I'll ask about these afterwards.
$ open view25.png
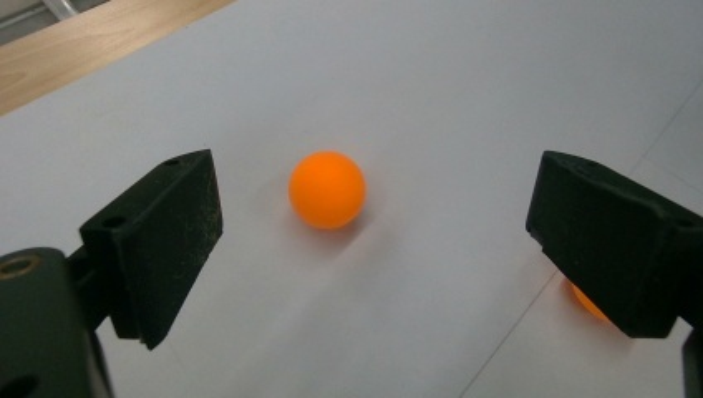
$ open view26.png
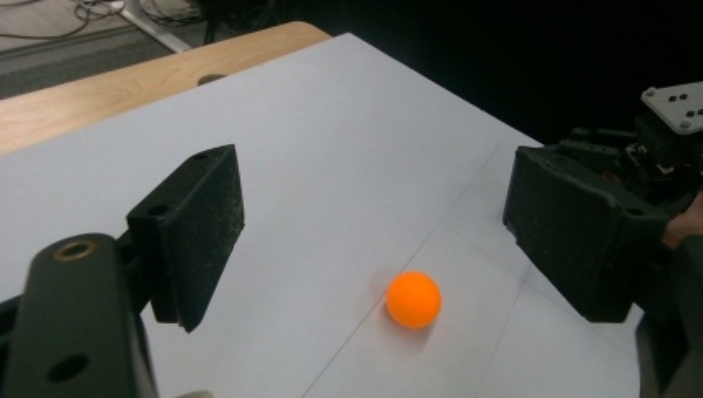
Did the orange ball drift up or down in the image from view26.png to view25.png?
up
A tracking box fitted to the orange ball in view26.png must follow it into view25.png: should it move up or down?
up
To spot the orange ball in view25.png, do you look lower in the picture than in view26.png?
no
